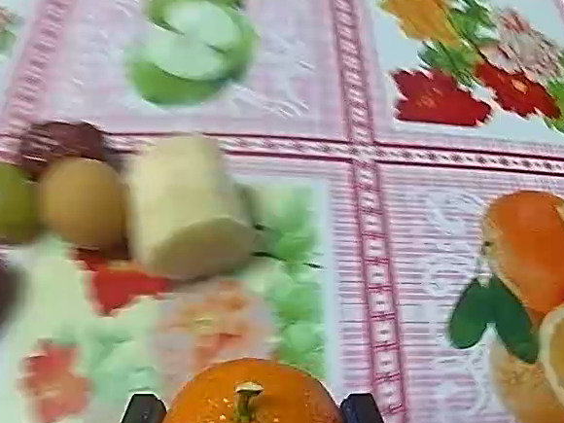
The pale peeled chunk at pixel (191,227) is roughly 0.031 meters across.
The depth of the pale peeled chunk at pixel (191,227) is 0.153 meters.
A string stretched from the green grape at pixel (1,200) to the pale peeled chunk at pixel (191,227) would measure 0.061 meters.
